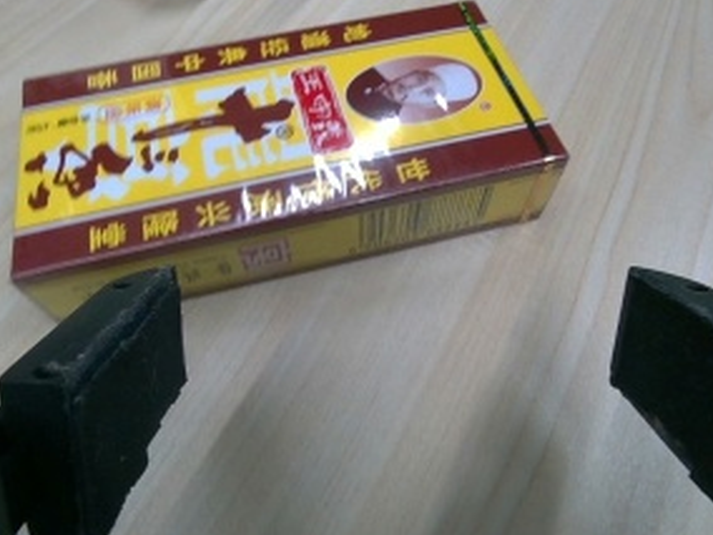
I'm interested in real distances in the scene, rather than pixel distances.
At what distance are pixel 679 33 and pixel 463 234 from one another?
0.113 metres

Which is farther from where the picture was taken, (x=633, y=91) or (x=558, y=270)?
(x=633, y=91)

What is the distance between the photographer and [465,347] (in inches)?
5.02

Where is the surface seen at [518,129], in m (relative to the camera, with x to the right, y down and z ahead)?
(0.037, -0.032, 0.126)

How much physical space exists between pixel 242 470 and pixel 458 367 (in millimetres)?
52

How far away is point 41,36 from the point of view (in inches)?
6.96

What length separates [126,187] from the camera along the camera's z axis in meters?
0.117

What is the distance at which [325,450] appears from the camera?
116 mm

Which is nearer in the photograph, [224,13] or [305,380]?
[305,380]

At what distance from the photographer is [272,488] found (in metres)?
0.112

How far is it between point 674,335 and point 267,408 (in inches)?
3.16

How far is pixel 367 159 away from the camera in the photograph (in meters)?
0.121

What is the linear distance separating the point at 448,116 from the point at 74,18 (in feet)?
0.453

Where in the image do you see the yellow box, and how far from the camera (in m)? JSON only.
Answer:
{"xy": [284, 149], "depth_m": 0.122}

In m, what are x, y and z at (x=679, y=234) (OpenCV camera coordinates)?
(0.084, -0.009, 0.143)

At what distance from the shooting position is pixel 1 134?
6.18 inches

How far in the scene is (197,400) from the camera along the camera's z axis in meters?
0.121

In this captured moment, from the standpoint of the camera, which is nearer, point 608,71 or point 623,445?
point 623,445
